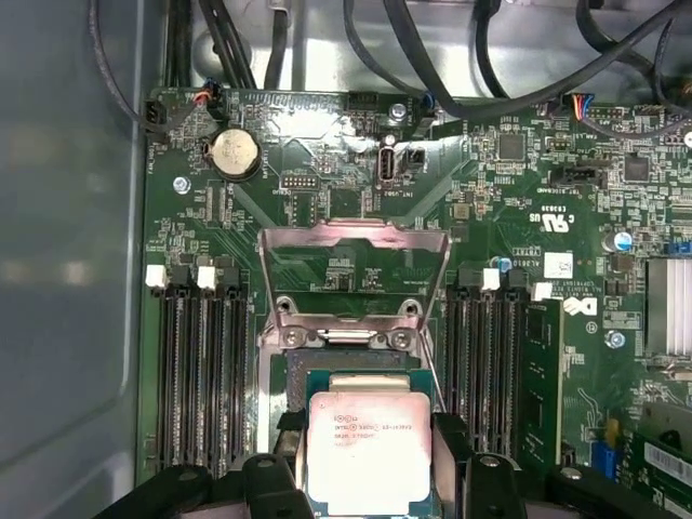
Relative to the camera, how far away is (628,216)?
0.194m

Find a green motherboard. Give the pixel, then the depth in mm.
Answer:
(325, 184), 191 mm

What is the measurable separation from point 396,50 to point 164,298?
6.23 inches

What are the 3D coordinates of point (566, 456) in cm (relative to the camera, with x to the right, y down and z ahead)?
(9.4, 8.2, 18.0)

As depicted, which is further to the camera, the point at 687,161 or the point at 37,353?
the point at 687,161

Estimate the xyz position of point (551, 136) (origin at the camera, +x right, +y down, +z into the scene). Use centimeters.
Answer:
(9.4, -5.8, 19.4)

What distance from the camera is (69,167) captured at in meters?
0.138

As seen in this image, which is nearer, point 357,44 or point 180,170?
point 357,44

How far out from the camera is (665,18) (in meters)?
0.175

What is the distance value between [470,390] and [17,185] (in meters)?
0.179

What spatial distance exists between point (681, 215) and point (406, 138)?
132mm

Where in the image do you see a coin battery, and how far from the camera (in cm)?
(229, 151), 18.3 cm

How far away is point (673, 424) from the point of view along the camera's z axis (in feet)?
0.506

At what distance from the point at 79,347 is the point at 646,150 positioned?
0.817ft

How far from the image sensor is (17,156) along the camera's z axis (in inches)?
4.54

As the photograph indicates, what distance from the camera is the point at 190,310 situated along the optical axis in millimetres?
184

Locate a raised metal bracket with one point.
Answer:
[354,227]

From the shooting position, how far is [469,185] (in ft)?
0.631

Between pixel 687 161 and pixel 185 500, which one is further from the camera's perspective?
pixel 687 161

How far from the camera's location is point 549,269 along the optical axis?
19.2cm
